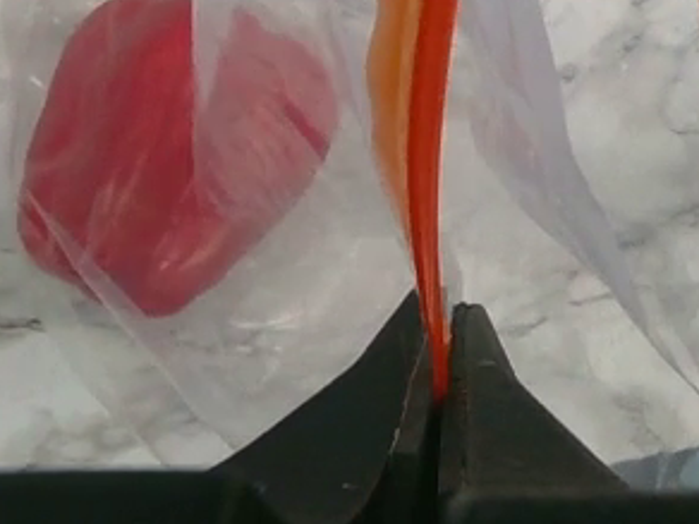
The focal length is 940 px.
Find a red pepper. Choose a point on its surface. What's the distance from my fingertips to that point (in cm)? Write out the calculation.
Where the fingertips would meet: at (442, 323), depth ≈ 14.9 cm
Red pepper: at (149, 218), depth ≈ 27.8 cm
Forward = object depth - fingertip depth = 27.8 - 14.9 = 12.9 cm
Right of the fingertips ≈ -9.2 cm
Down from the fingertips ≈ -1.5 cm
Total distance = √(forward² + right² + down²) = √(12.9² + (-9.2)² + (-1.5)²) = 15.9 cm
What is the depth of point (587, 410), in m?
0.406
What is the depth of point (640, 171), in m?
0.399
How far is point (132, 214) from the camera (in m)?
0.276
